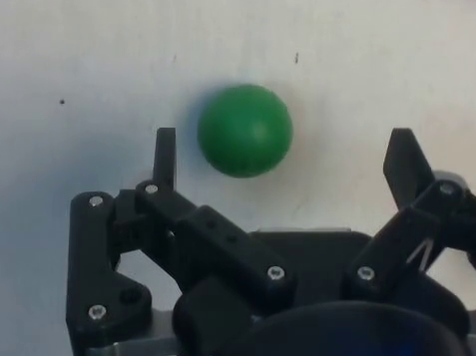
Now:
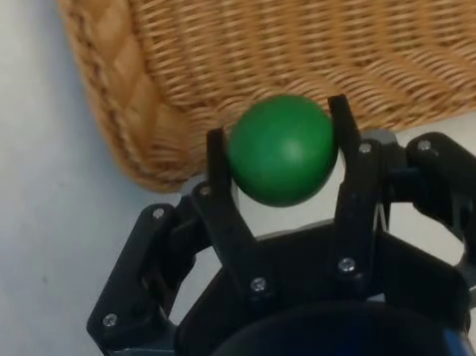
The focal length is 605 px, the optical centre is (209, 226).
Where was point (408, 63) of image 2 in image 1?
out of view
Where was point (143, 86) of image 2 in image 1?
out of view
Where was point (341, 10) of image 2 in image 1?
out of view
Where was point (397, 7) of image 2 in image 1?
out of view
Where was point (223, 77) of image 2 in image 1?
out of view
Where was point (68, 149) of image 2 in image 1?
out of view
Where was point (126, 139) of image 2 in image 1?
out of view
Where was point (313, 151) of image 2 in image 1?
moved
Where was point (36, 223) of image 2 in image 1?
out of view
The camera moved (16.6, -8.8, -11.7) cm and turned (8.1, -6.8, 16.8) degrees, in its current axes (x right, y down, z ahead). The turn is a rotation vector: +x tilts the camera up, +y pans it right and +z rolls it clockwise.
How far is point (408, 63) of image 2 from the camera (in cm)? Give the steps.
Match in image 1: out of view, so can't triangulate
Depth by eye: about 36.2 cm
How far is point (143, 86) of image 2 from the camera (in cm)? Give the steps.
Match in image 1: out of view, so can't triangulate
Depth by eye: about 34.1 cm
